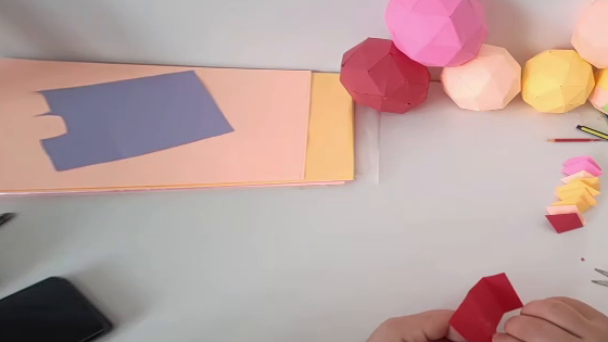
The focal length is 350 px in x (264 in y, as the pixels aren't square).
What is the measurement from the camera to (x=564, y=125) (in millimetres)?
372

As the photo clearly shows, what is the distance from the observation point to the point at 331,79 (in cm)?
49.0

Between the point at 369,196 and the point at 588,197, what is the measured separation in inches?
9.09

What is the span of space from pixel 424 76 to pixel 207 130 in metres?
0.231

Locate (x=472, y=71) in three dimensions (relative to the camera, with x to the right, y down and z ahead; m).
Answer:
(0.163, -0.147, 0.362)

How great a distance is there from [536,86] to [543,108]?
33 millimetres

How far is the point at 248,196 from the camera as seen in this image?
400 mm

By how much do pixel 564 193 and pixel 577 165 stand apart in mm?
53

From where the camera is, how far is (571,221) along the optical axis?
27.1cm

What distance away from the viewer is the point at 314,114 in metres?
0.456

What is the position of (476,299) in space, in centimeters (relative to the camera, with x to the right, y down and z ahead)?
(10.3, 11.7, 21.0)

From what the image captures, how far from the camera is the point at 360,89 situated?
0.404 m

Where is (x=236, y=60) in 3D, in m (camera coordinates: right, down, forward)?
(-0.062, -0.165, 0.526)

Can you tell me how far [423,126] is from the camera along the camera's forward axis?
421mm

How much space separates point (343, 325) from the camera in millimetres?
284

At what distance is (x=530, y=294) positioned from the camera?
0.813 ft

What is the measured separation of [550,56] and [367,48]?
0.648 feet
